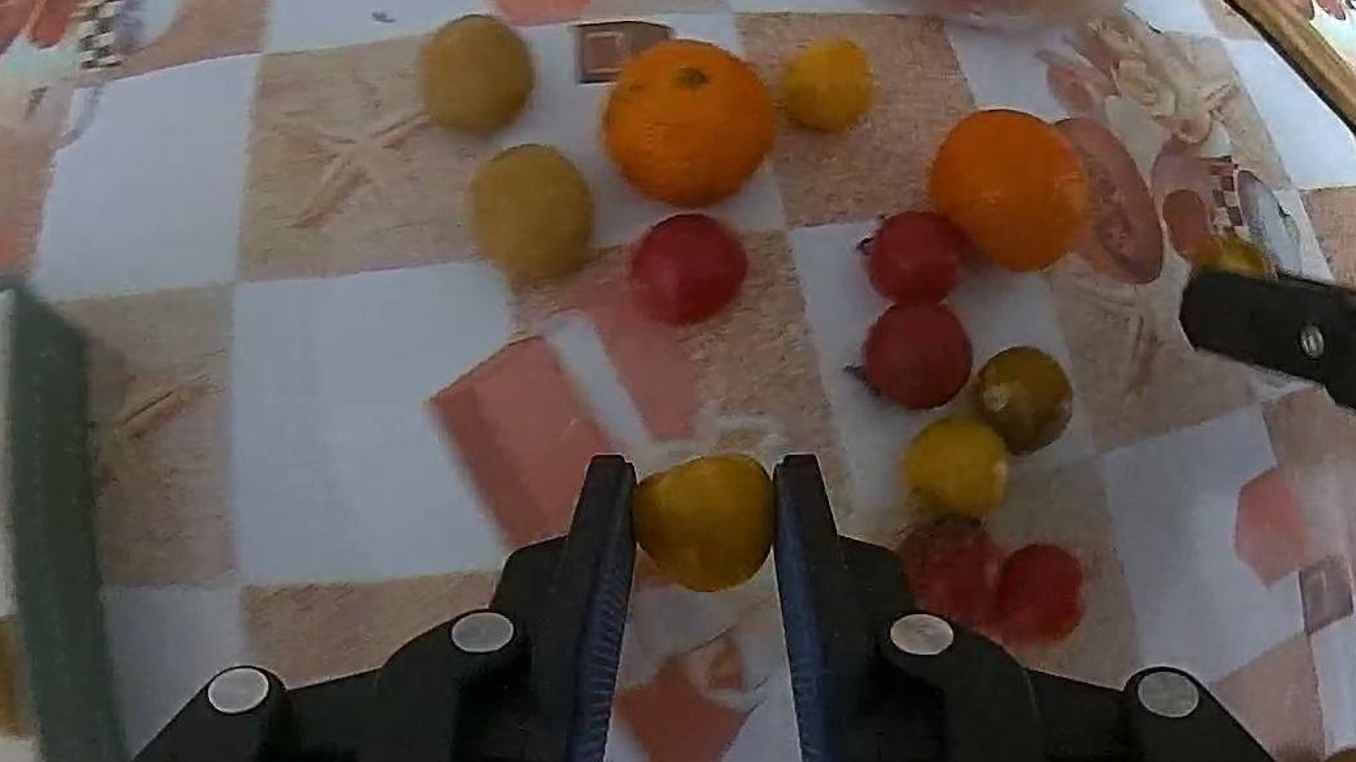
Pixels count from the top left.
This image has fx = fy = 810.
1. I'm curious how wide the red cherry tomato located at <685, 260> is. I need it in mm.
Probably around 23 millimeters.
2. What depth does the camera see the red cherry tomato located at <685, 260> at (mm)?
Roughly 158 millimeters.
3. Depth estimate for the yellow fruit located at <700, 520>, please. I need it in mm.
It's 110 millimeters away.
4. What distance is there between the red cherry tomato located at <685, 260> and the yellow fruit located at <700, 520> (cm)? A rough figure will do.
roughly 6 centimeters
